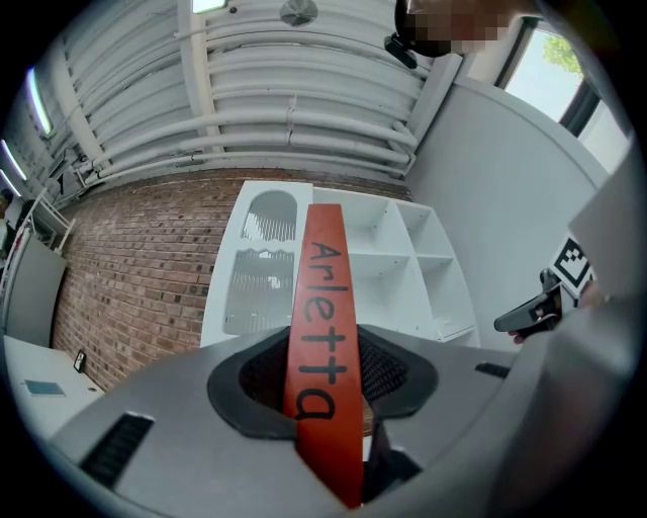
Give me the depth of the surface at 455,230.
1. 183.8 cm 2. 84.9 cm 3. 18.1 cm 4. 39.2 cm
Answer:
2. 84.9 cm
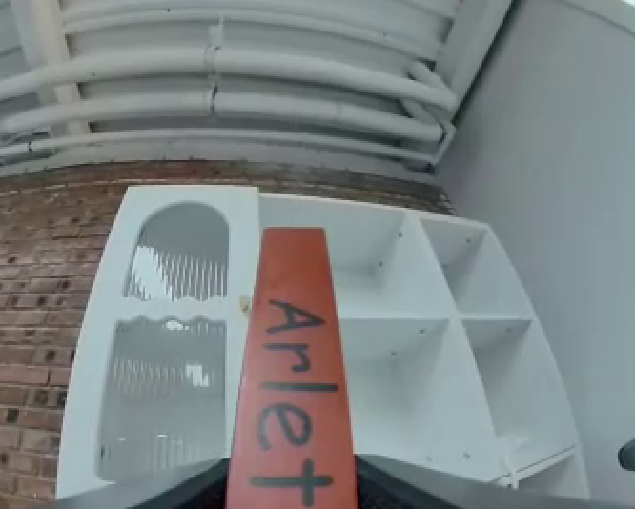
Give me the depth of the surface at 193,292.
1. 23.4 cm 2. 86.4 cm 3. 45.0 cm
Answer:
3. 45.0 cm
